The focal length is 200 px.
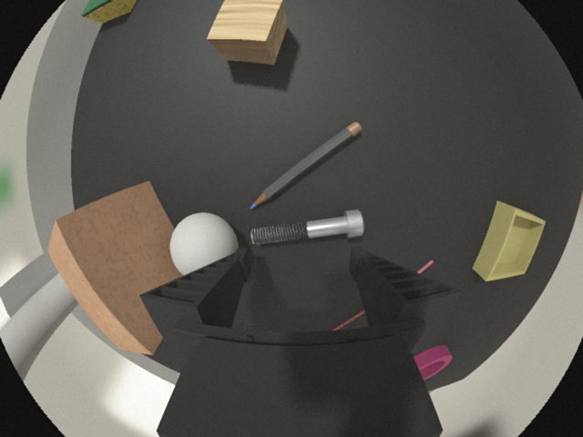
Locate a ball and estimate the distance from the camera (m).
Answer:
[201,241], 0.104 m

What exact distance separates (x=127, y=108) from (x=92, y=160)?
82 mm

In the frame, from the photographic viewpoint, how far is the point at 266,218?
0.465 ft

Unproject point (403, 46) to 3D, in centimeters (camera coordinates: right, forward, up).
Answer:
(8.3, 8.8, 12.8)

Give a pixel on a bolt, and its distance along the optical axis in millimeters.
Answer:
[312,228], 127 millimeters

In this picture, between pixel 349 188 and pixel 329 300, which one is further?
pixel 329 300

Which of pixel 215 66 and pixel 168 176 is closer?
pixel 215 66

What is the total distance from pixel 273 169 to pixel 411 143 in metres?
0.10

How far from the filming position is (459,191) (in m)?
0.12

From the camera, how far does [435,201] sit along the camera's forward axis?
13.0cm

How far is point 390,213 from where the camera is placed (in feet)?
0.45

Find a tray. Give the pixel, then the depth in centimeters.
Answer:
(499,238), 11.7 centimeters

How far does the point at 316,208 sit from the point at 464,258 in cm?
17.4

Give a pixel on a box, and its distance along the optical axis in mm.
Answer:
(117, 262), 84 mm

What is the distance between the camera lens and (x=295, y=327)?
0.18 m

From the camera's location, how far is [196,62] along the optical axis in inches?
3.93

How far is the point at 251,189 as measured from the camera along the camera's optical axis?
0.13 meters

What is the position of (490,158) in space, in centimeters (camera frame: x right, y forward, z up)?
(18.9, 11.0, 5.7)

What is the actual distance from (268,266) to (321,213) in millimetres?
62

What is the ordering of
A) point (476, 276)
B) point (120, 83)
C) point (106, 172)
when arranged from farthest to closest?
point (476, 276) → point (106, 172) → point (120, 83)

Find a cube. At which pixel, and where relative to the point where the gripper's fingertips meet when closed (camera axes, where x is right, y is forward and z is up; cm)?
[250, 30], offset (-2.7, -5.8, 12.5)

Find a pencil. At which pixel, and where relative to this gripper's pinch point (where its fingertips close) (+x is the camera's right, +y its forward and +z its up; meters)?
(309,162), offset (0.006, -0.005, 0.062)

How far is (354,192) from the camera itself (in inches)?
5.19
